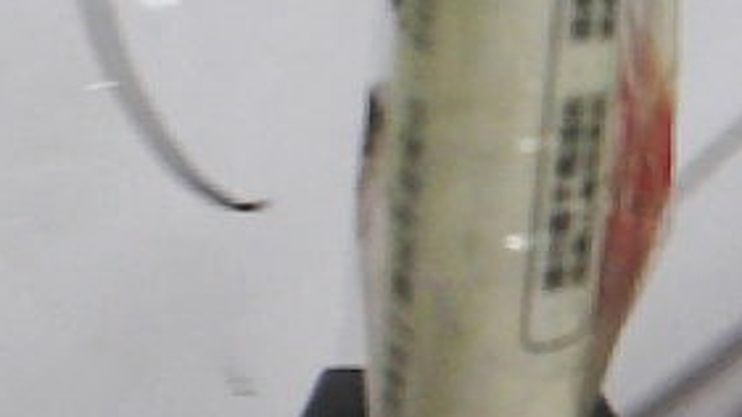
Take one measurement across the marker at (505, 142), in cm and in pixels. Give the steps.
True size ≈ 1.4 cm
Opposite edges: (386, 132), (612, 152)
Size in the image = √((612 - 386)² + (152 - 132)²) = 227 px
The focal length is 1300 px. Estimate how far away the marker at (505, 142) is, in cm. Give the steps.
Distance = focal length · true size / size in the image = 1300 · 1.4 / 227 = 8.0 cm
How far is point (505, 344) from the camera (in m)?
0.077
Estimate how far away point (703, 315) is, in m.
0.324
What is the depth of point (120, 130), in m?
0.246
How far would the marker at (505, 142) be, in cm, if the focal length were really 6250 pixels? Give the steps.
Distance = focal length · true size / size in the image = 6250 · 1.4 / 227 = 38.5 cm
